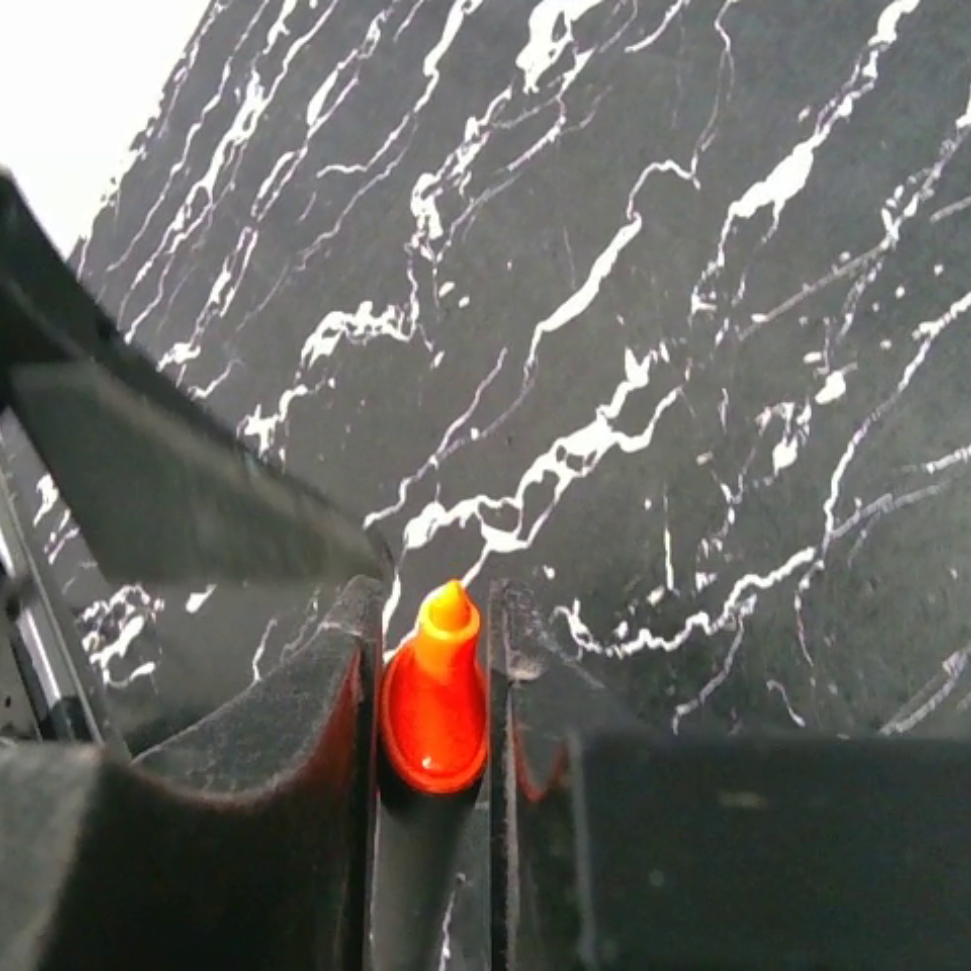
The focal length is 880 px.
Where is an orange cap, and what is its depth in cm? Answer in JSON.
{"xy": [431, 682], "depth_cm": 11.3}
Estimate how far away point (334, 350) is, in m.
0.37
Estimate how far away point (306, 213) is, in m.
0.40
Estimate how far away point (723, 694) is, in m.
0.24
